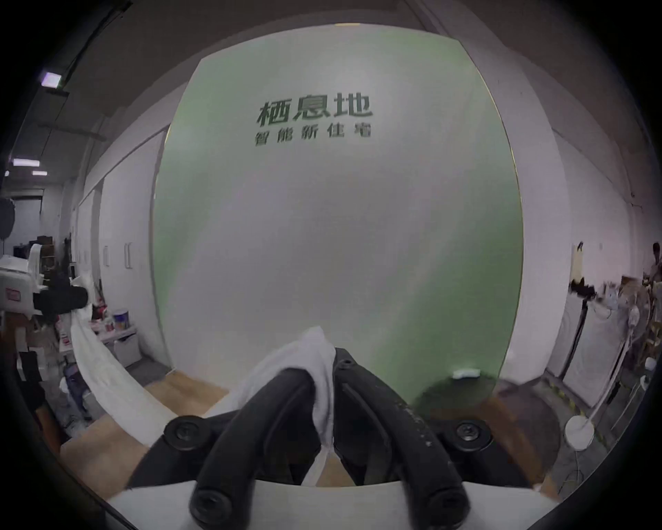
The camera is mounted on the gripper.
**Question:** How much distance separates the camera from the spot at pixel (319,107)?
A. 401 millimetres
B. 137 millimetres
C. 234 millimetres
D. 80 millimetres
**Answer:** A. 401 millimetres

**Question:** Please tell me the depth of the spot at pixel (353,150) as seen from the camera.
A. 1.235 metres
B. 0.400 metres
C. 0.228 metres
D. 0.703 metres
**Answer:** B. 0.400 metres

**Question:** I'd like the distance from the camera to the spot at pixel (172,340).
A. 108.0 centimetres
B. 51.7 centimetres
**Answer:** B. 51.7 centimetres

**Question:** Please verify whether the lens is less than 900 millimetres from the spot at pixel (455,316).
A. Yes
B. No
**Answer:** A. Yes

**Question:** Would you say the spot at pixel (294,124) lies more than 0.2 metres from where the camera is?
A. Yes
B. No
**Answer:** A. Yes

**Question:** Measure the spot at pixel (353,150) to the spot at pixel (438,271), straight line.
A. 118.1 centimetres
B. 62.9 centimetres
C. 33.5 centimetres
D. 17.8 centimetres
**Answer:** C. 33.5 centimetres

